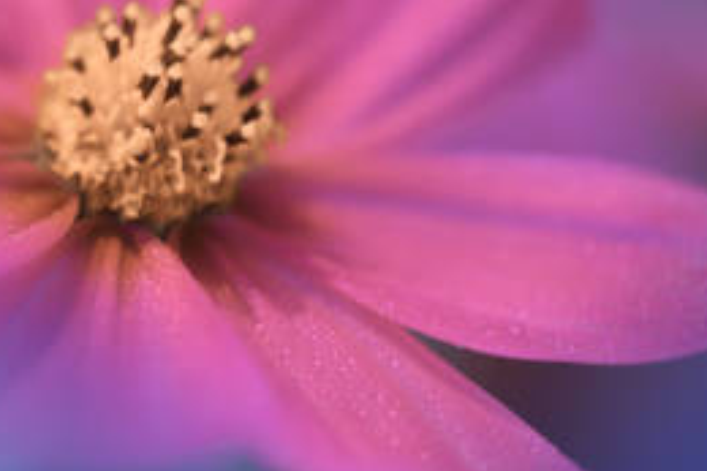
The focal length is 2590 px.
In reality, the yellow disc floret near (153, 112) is 0.014 m wide.
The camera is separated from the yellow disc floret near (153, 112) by 0.158 m.
